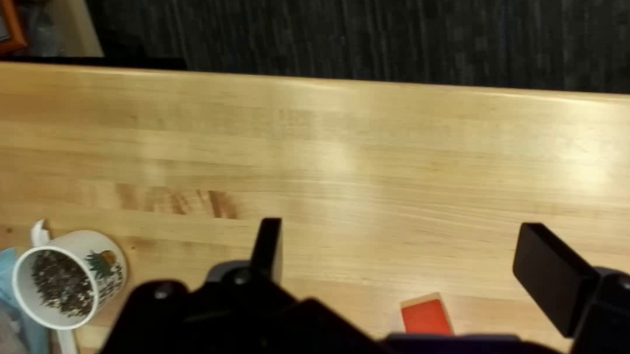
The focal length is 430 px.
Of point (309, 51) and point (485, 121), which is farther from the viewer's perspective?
point (309, 51)

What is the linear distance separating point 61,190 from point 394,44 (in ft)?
3.482

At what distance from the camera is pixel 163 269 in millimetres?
423

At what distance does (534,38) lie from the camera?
122.0cm

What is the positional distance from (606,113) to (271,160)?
0.276 m

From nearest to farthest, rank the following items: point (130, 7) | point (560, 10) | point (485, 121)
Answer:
point (485, 121), point (560, 10), point (130, 7)

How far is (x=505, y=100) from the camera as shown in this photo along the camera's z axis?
1.128ft

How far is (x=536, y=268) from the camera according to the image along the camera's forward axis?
143 mm

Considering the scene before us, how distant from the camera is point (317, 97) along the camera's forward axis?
14.26 inches

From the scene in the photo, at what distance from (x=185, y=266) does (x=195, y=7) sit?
1.129 meters

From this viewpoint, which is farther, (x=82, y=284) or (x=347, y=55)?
(x=347, y=55)

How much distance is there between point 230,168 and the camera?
15.26 inches

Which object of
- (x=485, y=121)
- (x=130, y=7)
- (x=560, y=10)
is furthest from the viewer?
(x=130, y=7)

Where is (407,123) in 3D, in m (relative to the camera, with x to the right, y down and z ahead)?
(0.078, -0.044, 0.358)

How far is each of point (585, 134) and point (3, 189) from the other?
532 mm

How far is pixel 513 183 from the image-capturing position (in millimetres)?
356

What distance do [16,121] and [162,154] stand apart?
0.143 meters

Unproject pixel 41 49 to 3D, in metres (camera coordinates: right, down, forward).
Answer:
(-0.684, -0.319, 1.094)

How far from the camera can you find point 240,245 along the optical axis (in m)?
0.405

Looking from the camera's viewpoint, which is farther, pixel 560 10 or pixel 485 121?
pixel 560 10

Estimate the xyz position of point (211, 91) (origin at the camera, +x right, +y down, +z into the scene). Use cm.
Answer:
(-8.9, -7.4, 37.3)

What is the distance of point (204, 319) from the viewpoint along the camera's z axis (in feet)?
0.351

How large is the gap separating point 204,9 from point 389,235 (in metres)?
1.180
